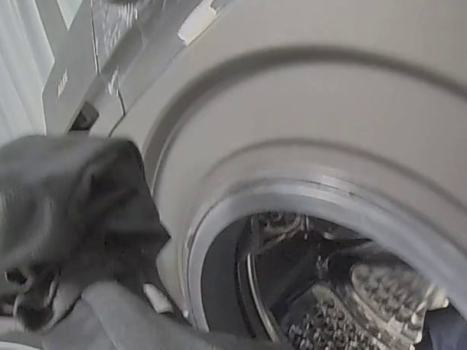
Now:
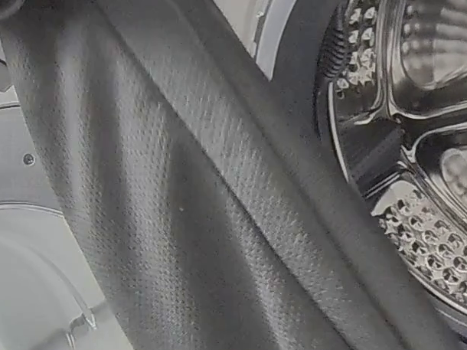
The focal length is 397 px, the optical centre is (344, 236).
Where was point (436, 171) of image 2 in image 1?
[347, 280]
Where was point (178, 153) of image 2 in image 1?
out of view
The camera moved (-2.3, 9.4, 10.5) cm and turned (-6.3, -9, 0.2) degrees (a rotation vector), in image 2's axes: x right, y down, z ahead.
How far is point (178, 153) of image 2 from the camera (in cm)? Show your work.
Match in image 1: out of view, so can't triangulate
Depth: about 10.6 cm
